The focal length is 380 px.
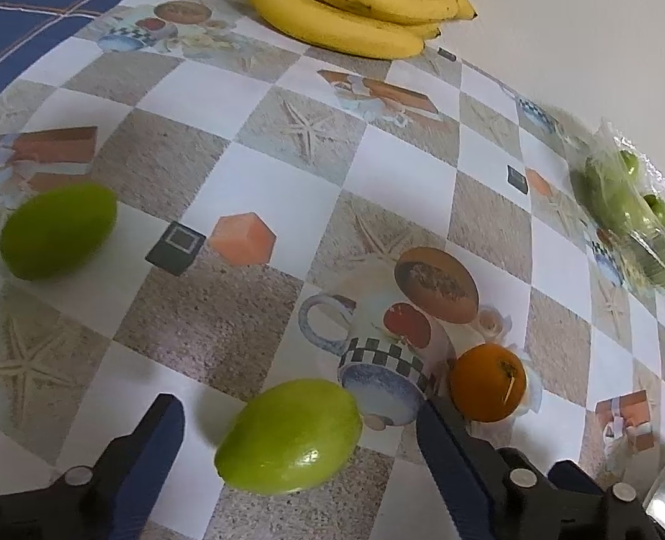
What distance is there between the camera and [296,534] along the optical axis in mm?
127

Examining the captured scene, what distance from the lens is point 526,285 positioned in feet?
0.730

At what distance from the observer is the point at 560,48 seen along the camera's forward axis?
302mm

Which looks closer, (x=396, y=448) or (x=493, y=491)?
(x=493, y=491)

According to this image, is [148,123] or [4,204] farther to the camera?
[148,123]

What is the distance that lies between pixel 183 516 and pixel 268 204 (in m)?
0.150

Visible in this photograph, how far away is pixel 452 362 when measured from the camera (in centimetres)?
18.4

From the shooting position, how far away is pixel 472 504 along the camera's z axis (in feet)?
0.243

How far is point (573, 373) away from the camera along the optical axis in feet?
0.682

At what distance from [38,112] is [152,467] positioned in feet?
0.754

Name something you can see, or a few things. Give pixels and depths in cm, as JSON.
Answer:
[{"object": "orange", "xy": [488, 383], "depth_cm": 15.2}, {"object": "green mango", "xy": [291, 437], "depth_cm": 11.3}]

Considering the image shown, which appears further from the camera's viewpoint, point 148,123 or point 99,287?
point 148,123

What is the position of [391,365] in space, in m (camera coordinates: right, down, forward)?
(0.028, 0.044, 0.173)

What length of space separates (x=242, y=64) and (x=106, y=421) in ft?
0.777

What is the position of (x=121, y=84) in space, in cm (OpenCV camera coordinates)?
(-13.3, -12.4, 20.0)

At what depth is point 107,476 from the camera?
0.061 m

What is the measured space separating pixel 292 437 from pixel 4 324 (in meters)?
0.138

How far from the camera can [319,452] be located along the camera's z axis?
116mm
